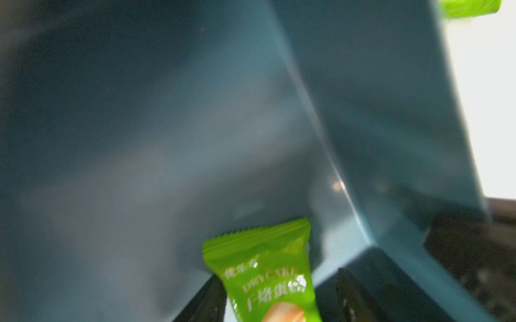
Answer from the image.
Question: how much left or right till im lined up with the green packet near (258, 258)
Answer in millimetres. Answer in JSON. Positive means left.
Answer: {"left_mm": 3}

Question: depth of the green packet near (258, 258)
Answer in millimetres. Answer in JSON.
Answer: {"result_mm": 84}

